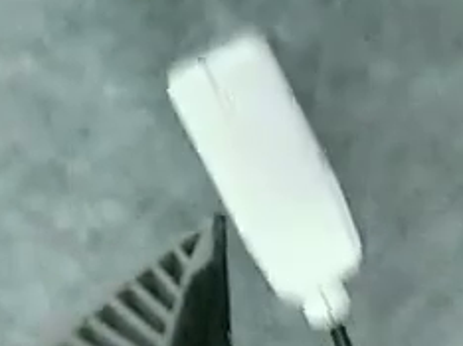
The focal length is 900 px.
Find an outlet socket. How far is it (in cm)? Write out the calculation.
Position in the image: (268, 178)
Edges: (208, 51), (345, 316)
Span in the image = sqrt((345 - 208)^2 + (316 - 51)^2) = 298 px
True span ≈ 6.0 cm
Distance = focal length * true span / span in the image = 900 * 6.0 / 298 = 18.1 cm
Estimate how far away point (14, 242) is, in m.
0.178
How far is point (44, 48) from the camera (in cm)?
17.5
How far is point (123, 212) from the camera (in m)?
0.178
